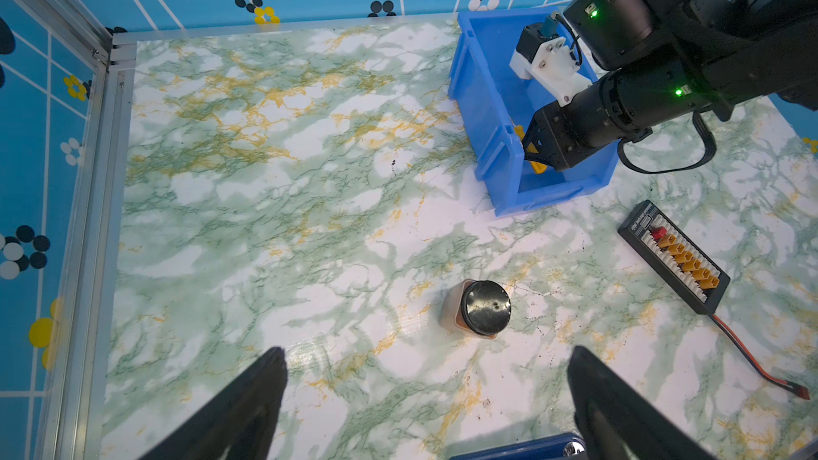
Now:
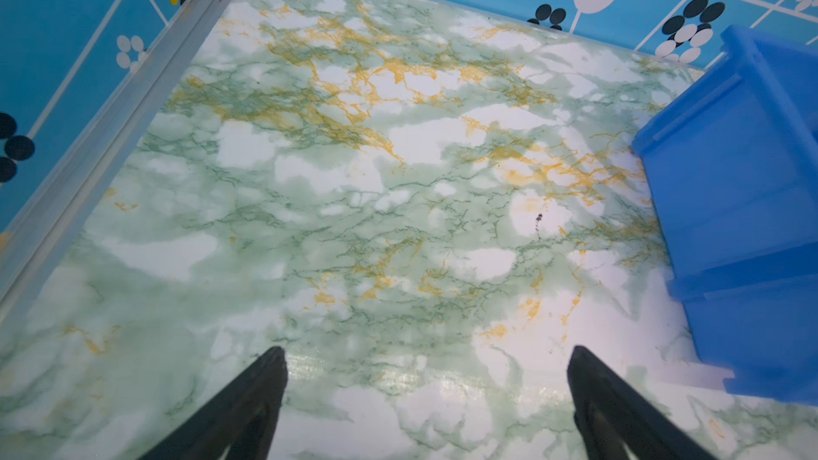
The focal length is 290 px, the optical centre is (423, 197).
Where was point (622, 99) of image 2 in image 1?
[441, 61]
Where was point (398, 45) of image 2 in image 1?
[271, 77]
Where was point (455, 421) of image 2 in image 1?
[363, 281]
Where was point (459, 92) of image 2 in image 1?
[325, 98]
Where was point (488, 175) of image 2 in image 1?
[356, 148]
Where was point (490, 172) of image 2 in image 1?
[357, 146]
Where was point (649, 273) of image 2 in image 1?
[464, 171]
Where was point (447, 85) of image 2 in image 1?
[315, 95]
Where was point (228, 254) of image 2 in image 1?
[210, 250]
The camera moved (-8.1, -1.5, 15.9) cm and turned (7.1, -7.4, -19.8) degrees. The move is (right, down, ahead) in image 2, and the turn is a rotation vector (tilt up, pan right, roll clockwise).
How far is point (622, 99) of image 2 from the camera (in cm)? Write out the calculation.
Same point in image 1: (441, 61)
Lens distortion: small, but non-square pixels can throw off triangulation
Depth ~ 34.1 cm
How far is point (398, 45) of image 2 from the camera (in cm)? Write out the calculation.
Same point in image 1: (271, 77)
Lens distortion: small, but non-square pixels can throw off triangulation
Depth ~ 30.9 cm
